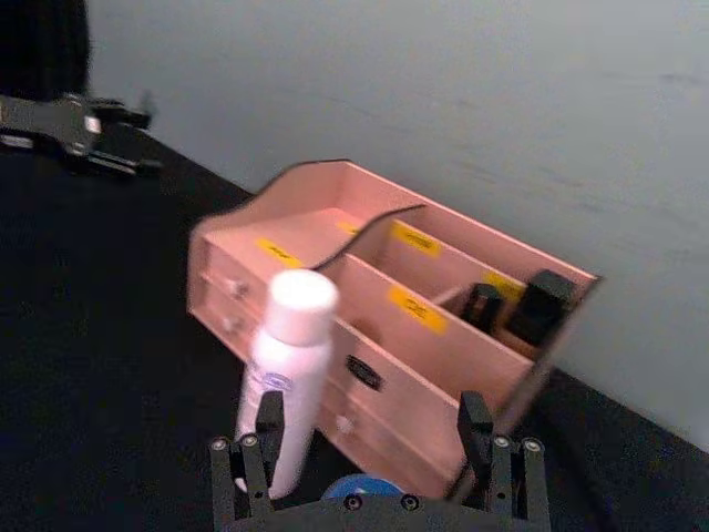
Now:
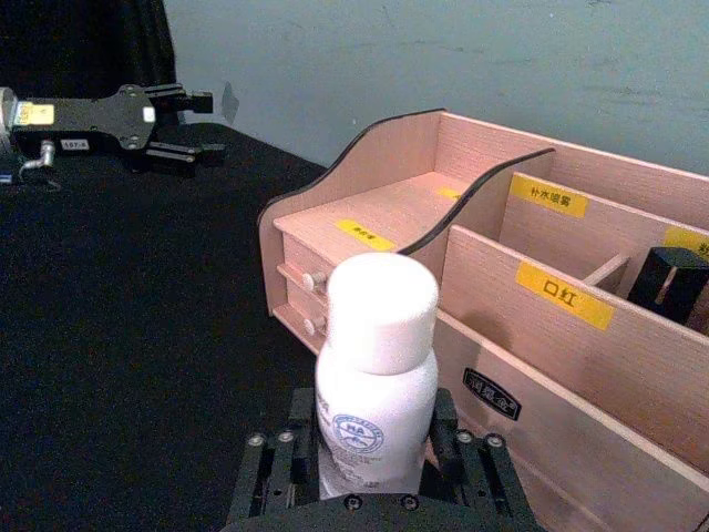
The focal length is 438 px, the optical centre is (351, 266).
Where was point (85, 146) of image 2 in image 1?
[29, 145]
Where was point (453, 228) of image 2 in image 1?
[348, 256]
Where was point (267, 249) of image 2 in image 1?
[194, 257]
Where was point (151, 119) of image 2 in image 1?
[94, 129]
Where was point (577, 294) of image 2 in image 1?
[426, 310]
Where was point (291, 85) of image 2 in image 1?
[214, 107]
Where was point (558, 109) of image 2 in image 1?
[432, 172]
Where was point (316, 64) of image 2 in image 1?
[240, 95]
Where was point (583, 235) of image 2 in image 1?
[436, 270]
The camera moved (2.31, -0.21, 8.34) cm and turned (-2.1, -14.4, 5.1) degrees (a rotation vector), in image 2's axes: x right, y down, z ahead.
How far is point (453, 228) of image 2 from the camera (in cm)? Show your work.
In image 1: (348, 256)
Lens distortion: small
Without the rotation = (348, 256) rotated by (2.1, 14.4, -5.1) degrees = (459, 235)
Parallax in y = 235 - 228 = 7 px, too small to triangulate
Estimated depth ~ 25.9 cm
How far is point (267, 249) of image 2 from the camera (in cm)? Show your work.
In image 1: (194, 257)
Lens distortion: small
Without the rotation = (194, 257) rotated by (2.1, 14.4, -5.1) degrees = (309, 250)
Parallax in x = 309 - 267 = 42 px
Pixels from centre = 309 - 351 = -42 px
Depth = (focal length * move right - pixels from centre * move ahead) / parallax = (438 * 2.31 - (-42) * 8.34) / 42 = (1011.78 - (-350.28)) / 42 = 1362.06 / 42 = 32.4 cm
